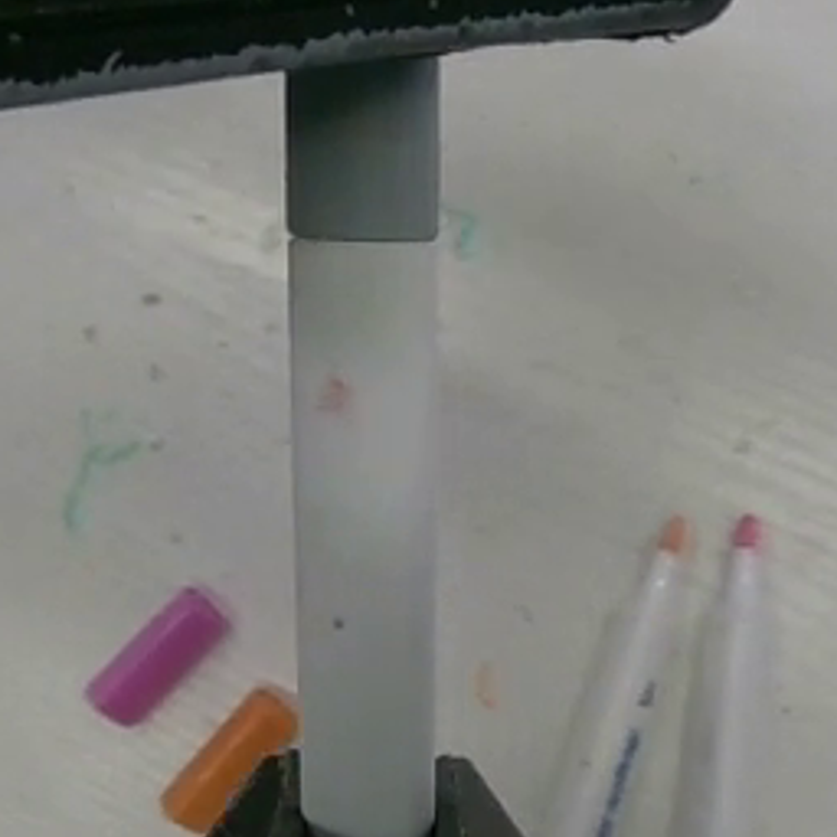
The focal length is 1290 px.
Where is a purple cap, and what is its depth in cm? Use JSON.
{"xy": [184, 629], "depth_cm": 26.1}
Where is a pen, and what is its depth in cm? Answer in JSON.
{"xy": [730, 678], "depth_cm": 23.6}
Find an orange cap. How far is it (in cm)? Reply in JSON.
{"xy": [259, 727], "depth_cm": 25.4}
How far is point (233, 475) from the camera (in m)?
0.268
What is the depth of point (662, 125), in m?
0.253
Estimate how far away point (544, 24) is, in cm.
8.9
